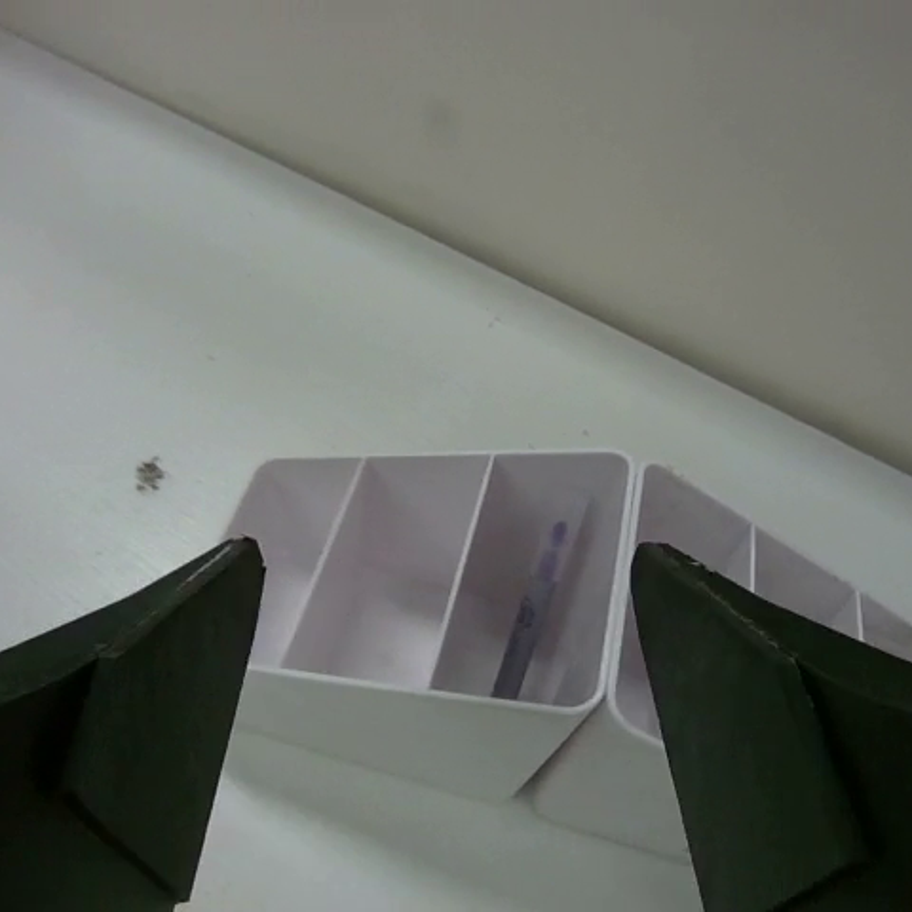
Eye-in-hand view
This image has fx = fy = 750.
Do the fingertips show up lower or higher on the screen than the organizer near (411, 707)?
The fingertips are higher in the image.
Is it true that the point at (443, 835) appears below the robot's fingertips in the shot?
Yes.
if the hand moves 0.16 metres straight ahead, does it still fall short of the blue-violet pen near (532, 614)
no
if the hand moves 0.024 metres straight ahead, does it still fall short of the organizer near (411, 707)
no
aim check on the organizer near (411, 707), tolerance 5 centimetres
no
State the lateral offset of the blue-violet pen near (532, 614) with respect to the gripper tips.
It comes to 3.5 centimetres to the right.
